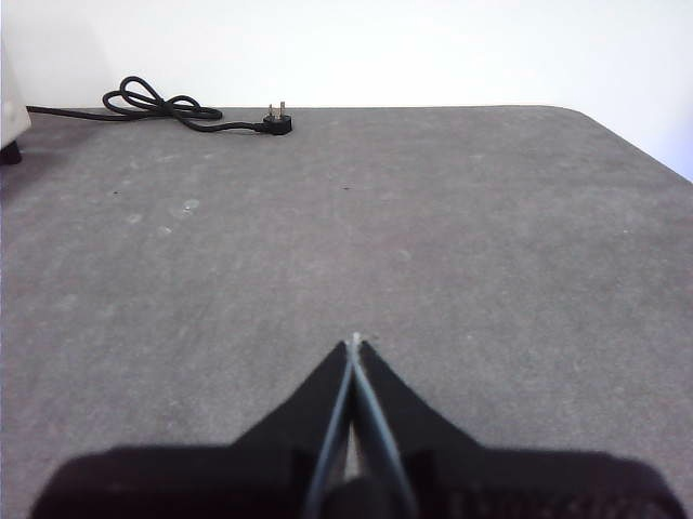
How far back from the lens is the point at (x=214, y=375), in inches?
Roughly 11.2 inches from the viewpoint.
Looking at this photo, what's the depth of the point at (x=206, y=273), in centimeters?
Depth: 36.8 centimeters.
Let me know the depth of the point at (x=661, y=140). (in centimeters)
The depth is 81.0 centimeters.
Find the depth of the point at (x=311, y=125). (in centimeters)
The camera is 66.7 centimeters from the point at (x=311, y=125).
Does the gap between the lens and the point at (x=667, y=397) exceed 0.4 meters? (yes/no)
no
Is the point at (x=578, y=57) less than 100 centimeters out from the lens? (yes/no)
yes
